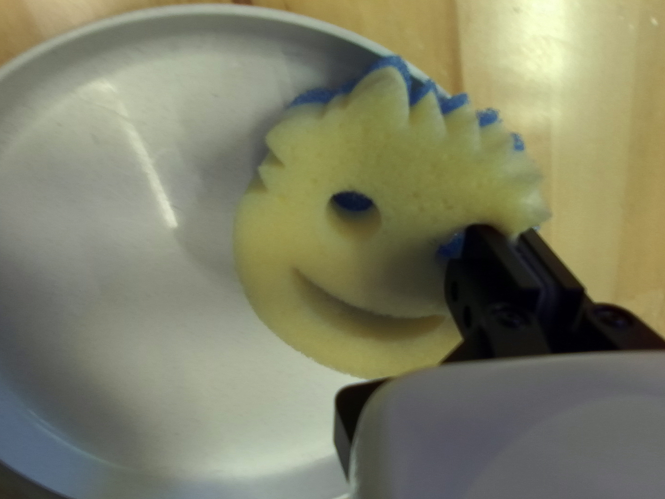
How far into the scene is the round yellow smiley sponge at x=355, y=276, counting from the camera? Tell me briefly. Estimated at 163 millimeters.
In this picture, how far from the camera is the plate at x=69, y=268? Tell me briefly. 196 millimeters, roughly.
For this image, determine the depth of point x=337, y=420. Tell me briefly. About 97 millimeters.
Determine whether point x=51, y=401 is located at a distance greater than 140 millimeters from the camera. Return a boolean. True
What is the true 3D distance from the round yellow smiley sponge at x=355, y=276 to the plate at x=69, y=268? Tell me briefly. Just about 121 millimeters.
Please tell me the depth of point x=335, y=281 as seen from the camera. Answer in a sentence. It's 164 millimeters away.
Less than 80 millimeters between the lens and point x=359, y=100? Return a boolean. False
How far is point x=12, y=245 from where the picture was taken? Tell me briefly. Looks like 186 millimeters.
